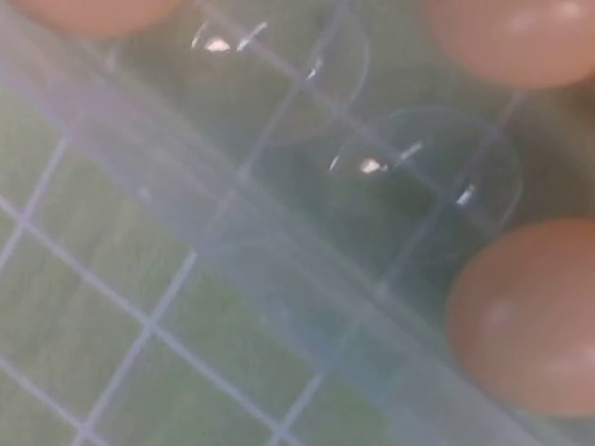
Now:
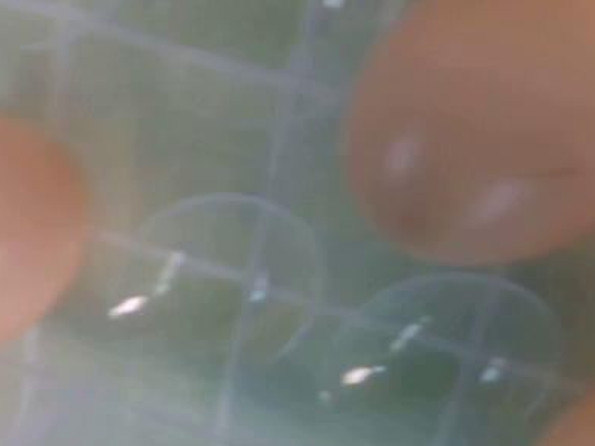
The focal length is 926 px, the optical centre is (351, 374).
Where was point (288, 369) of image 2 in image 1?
[302, 161]
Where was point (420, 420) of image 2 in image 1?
[389, 235]
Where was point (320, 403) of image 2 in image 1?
[316, 198]
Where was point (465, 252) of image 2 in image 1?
[483, 51]
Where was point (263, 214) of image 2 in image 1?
[332, 26]
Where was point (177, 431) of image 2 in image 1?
[192, 188]
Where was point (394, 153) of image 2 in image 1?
out of view
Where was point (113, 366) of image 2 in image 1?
[161, 116]
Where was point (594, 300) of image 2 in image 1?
[555, 174]
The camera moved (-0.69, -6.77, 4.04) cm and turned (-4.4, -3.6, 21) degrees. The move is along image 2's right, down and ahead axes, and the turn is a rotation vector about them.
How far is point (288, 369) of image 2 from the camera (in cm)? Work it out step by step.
Match in image 1: (302, 161)
Lens distortion: small
With the camera's turn undone = (302, 161) rotated by (4.4, 3.6, -21) degrees = (271, 109)
Shift in y = 109 - 369 = -260 px
Pixels from centre = 109 - 374 = -265 px
Depth = (focal length * move down - pixels from centre * move ahead) / shift = (926 * (-6.77) - (-265) * 4.04) / (-260) = (-6269.02 - (-1070.6)) / (-260) = -5198.42 / (-260) = 20.0 cm
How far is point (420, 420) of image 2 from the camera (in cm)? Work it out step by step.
Match in image 1: (389, 235)
Lens distortion: small
With the camera's turn undone = (389, 235) rotated by (4.4, 3.6, -21) degrees = (381, 147)
Shift in y = 147 - 420 = -273 px
Pixels from centre = 147 - 374 = -227 px
Depth = (focal length * move down - pixels from centre * move ahead) / shift = (926 * (-6.77) - (-227) * 4.04) / (-273) = (-6269.02 - (-917.08)) / (-273) = -5351.94 / (-273) = 19.6 cm
